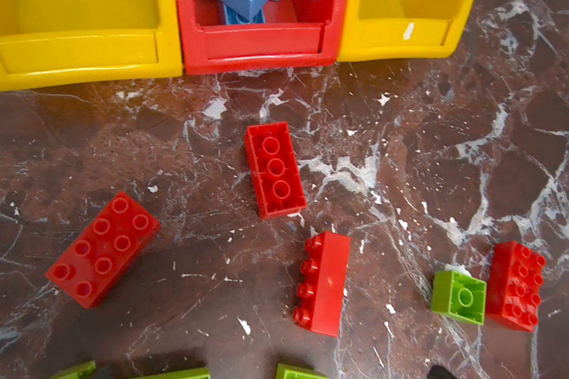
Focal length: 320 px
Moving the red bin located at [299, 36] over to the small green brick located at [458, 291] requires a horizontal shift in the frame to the right.
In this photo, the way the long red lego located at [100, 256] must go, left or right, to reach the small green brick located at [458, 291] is right.
